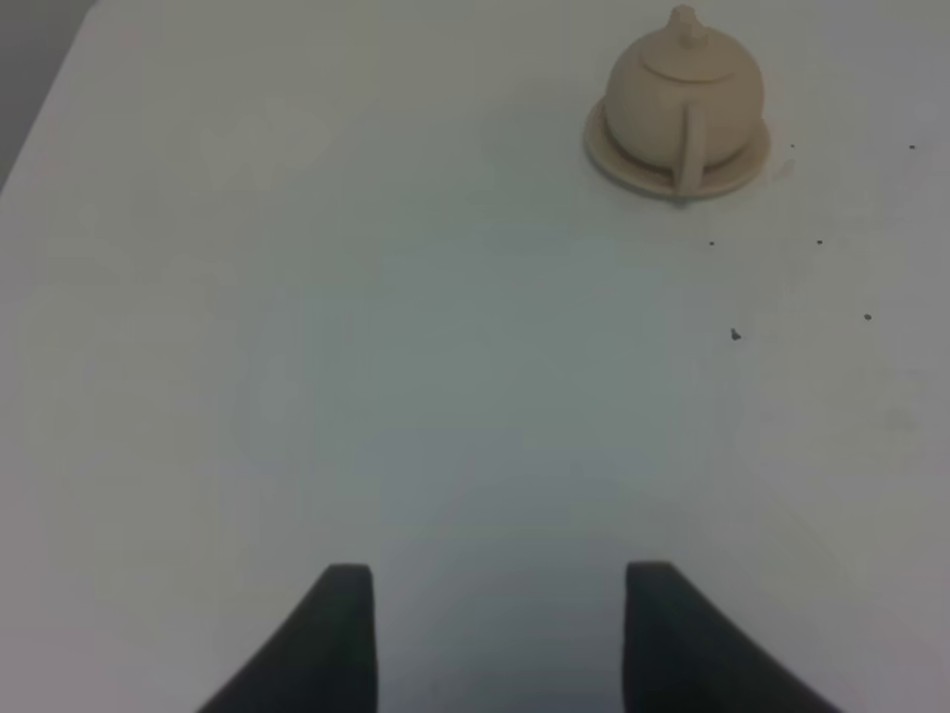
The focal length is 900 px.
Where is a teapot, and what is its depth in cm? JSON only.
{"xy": [685, 89], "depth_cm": 47.7}
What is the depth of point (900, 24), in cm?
58.6
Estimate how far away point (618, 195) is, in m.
0.512
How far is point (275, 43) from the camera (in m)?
0.616
